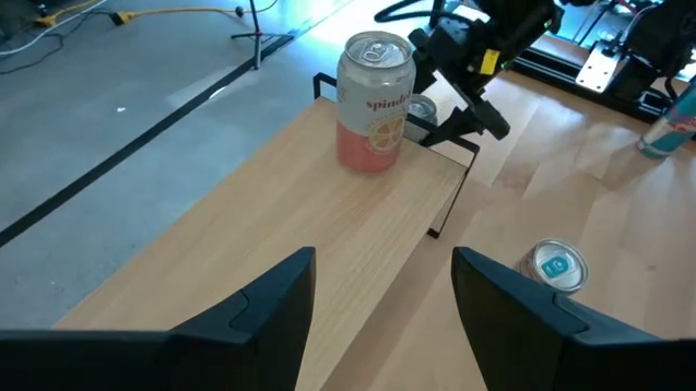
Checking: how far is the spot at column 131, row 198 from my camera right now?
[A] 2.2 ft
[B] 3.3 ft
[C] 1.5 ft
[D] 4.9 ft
D
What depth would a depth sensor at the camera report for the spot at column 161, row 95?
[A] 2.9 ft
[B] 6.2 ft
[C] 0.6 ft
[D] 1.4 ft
B
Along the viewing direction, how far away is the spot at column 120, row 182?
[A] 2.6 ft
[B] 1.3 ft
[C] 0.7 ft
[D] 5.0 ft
D
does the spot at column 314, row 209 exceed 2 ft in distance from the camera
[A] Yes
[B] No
B
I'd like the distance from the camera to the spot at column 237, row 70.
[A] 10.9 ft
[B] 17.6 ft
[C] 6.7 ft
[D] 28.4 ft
C
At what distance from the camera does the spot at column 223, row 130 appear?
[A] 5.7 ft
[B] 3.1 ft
A
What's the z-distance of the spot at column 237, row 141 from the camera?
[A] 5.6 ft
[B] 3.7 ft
A
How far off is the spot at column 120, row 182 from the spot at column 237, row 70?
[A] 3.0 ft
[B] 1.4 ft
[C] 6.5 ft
A
